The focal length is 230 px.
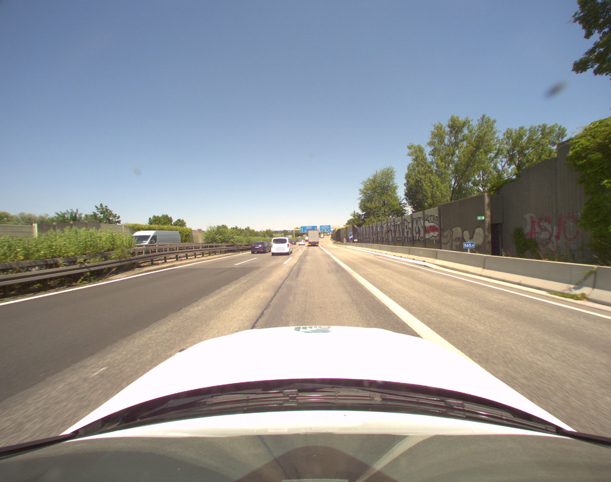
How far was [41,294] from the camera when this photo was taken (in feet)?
26.1

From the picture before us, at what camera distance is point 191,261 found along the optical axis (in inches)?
673

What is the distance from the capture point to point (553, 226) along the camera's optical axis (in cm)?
844

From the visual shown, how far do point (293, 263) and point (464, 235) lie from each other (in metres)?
9.87

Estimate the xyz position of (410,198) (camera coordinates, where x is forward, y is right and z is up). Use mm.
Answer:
(38962, 17125, 7013)

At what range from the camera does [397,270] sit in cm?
1120

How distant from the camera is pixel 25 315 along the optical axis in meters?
5.22

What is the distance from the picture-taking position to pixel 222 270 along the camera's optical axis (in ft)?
41.9

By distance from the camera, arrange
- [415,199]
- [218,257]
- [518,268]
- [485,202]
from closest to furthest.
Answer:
[518,268], [485,202], [218,257], [415,199]

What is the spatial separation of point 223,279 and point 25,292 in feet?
21.5

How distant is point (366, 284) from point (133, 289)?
8.09 meters

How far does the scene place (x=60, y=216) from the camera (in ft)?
97.9

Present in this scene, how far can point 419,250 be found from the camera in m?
14.6

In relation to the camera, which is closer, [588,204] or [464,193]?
[588,204]

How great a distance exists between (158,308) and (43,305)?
356 centimetres

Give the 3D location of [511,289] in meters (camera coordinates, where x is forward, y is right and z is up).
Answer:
(6.73, 5.94, -1.45)

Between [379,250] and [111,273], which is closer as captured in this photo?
[111,273]

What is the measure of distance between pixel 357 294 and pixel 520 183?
31.0ft

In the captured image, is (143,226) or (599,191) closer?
(599,191)

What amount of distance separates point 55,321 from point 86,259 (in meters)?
6.54

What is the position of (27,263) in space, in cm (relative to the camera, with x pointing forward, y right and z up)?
(787, -970, -81)

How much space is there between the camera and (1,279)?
7079 mm

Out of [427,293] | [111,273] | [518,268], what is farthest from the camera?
[111,273]
